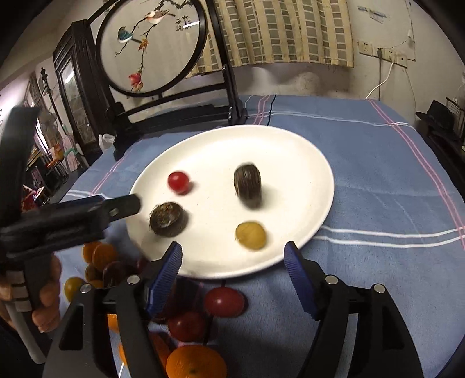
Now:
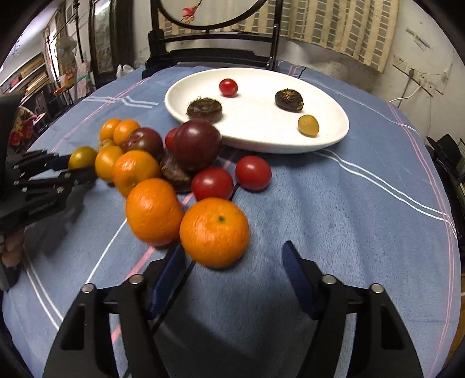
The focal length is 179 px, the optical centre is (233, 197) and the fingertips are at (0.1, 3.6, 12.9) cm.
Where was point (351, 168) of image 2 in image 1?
[345, 237]
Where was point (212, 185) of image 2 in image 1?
[185, 330]
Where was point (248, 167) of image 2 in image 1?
[217, 302]
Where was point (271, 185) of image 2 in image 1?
[249, 306]
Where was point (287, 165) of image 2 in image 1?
[264, 273]
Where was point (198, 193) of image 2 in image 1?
[176, 336]
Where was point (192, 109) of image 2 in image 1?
[152, 228]
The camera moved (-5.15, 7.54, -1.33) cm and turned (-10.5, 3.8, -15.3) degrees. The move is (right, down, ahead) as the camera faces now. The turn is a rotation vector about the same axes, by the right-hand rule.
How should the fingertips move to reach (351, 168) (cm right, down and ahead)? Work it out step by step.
Same point in image 1: (345, 237)
Lens distortion: too large to triangulate
Depth ~ 17.8 cm
Right of the camera ~ 14.1 cm
Down from the camera ~ -3.5 cm
Offset = (right, down, depth) - fingertips = (14.1, -3.5, 17.8) - (0.1, 3.6, 12.9) = (14.0, -7.1, 4.9) cm
Would closing now pinch that exact spot? no
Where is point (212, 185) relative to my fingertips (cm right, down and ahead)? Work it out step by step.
Same point in image 1: (185, 330)
Lens distortion: too large to triangulate
Depth ~ 12.6 cm
Right of the camera = (x - centre x) * depth / focal length = (212 - 233) * 12.6 / 179 = -1.5 cm
Down from the camera = (y - centre y) * depth / focal length = (185 - 197) * 12.6 / 179 = -0.8 cm
Offset = (right, down, depth) - fingertips = (-1.5, -0.8, 12.6) - (0.1, 3.6, 12.9) = (-1.6, -4.4, -0.3) cm
Would closing now pinch that exact spot? no
